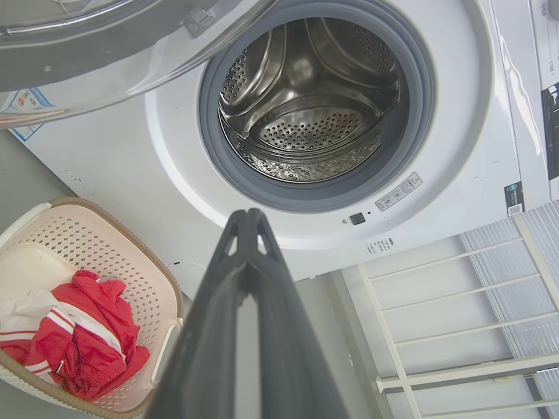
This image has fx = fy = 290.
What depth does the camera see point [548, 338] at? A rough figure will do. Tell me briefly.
Close to 49 in.
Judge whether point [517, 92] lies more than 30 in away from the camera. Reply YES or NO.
NO
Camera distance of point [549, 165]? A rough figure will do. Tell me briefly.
Close to 18 in.
